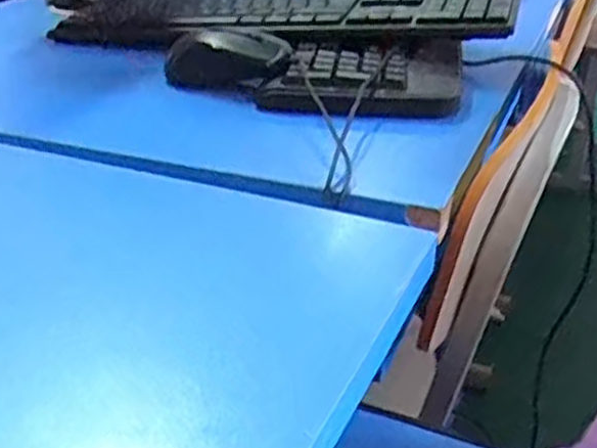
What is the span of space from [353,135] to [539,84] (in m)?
0.201

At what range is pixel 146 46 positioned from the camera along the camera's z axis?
731mm

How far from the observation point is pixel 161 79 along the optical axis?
66.3 centimetres

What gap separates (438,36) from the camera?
2.177 feet

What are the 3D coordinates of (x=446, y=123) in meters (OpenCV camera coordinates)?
(0.107, -0.073, 0.574)

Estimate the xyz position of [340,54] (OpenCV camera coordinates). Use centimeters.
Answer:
(3.4, -13.7, 64.0)

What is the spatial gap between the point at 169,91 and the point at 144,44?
115mm

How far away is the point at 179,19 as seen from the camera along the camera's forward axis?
0.749 metres

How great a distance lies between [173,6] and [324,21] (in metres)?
0.173

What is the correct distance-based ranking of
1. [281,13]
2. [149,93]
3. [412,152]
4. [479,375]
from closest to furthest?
[412,152]
[149,93]
[281,13]
[479,375]

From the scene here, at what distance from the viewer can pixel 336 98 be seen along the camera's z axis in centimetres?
57.2

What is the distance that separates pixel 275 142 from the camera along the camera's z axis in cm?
54.2

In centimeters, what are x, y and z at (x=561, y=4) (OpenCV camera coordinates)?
(39.7, -33.1, 119.4)

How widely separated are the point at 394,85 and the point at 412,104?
2.2 cm

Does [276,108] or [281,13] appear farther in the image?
[281,13]

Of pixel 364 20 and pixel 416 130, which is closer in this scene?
pixel 416 130

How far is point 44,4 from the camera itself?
90.0 cm

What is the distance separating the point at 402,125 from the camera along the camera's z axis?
0.571 meters

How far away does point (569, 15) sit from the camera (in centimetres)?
114.9

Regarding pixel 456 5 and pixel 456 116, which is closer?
pixel 456 116

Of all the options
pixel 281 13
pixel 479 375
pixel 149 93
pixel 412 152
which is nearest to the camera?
pixel 412 152

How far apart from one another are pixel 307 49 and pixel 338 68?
0.171 feet

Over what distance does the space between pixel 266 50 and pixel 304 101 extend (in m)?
0.066
